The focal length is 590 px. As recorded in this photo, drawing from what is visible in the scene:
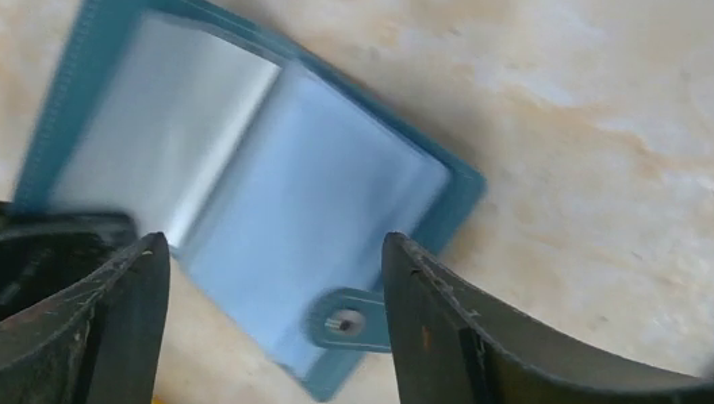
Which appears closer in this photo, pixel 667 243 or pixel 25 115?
pixel 667 243

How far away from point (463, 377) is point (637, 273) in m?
0.13

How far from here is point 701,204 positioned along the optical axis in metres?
0.19

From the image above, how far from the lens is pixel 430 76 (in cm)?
20.3

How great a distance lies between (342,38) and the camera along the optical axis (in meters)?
0.21

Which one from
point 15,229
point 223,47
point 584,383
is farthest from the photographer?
point 223,47

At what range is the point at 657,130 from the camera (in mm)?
188

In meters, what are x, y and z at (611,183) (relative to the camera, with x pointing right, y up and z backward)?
(0.080, 0.006, -0.195)

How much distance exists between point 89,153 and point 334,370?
4.77 inches

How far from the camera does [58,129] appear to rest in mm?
189

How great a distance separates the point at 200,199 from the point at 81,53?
0.229 feet

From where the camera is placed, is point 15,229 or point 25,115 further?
point 25,115

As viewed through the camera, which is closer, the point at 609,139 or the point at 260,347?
the point at 609,139

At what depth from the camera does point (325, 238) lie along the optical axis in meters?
0.21

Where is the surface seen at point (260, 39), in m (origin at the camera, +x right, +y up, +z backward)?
(-0.036, 0.059, -0.208)

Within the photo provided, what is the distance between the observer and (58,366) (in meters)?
0.07

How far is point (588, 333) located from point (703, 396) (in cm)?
17.2

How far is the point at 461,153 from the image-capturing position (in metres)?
0.20

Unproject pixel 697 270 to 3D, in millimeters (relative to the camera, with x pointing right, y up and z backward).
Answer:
(104, -21, -193)

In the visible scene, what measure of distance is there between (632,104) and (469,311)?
0.12 m

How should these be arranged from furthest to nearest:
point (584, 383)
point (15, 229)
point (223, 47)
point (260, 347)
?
point (260, 347)
point (223, 47)
point (15, 229)
point (584, 383)

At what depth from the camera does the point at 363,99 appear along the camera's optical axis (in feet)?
0.66
